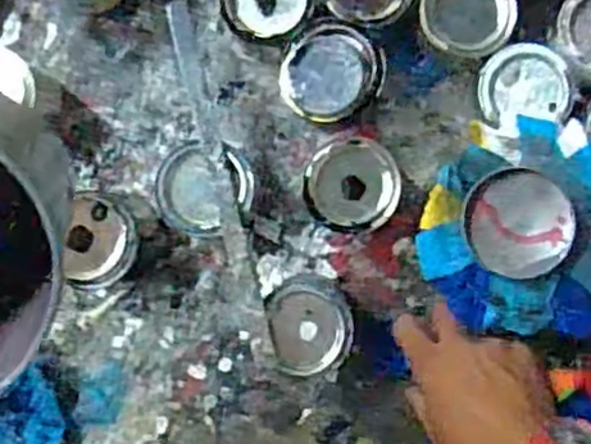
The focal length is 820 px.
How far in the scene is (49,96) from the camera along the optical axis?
0.695 metres

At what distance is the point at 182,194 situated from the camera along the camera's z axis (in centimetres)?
63.3

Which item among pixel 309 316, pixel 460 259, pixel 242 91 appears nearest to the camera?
pixel 460 259

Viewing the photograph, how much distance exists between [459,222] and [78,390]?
343 millimetres

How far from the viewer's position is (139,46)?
0.698m

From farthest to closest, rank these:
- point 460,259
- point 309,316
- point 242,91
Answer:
point 242,91, point 309,316, point 460,259

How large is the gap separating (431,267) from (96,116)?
312 mm

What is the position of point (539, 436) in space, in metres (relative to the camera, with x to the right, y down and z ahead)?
(0.153, 0.134, 0.518)

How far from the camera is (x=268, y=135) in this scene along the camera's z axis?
689mm

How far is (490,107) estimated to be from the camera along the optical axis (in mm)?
611

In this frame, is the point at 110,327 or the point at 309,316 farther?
the point at 110,327

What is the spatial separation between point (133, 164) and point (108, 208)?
7.3 cm

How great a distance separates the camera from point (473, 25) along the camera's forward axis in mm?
687

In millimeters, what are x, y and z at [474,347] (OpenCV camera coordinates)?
(122, 84, 558)

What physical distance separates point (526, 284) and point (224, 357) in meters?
0.262

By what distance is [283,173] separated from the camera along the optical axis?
0.691 m

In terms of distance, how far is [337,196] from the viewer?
62.4 cm

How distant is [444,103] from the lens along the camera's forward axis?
26.83 inches

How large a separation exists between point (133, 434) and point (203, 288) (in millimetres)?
129

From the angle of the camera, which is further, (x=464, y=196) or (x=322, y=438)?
(x=322, y=438)

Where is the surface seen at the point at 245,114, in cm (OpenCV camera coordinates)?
(-4.1, -9.0, 68.8)

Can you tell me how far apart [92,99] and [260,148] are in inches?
5.76

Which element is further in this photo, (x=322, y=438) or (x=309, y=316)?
(x=322, y=438)
